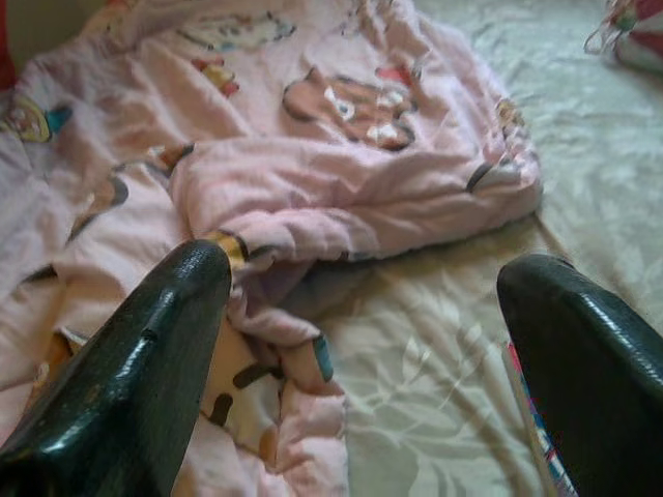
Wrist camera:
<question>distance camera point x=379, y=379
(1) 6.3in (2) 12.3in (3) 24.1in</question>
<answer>(2)</answer>
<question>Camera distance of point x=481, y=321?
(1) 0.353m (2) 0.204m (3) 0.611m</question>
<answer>(1)</answer>
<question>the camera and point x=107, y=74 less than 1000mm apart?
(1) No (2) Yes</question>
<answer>(2)</answer>
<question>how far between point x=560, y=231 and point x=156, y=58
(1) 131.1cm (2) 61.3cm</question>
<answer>(2)</answer>
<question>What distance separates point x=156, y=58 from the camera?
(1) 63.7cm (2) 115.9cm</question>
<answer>(1)</answer>
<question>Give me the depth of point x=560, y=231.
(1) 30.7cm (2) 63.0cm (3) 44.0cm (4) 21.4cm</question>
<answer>(3)</answer>
